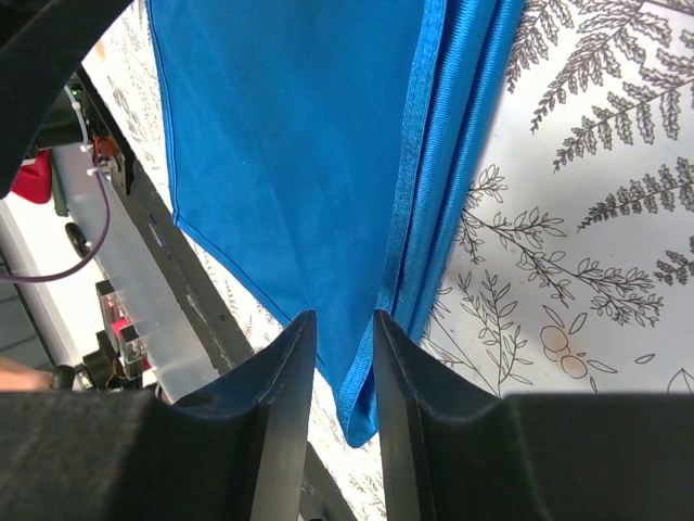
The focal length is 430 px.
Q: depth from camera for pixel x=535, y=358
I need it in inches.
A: 5.8 in.
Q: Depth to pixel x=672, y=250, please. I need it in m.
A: 0.104 m.
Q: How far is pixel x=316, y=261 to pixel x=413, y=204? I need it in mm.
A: 82 mm.
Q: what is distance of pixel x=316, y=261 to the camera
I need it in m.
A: 0.216 m.
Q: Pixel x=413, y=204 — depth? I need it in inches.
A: 5.8 in.
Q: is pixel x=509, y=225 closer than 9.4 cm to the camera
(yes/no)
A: No.
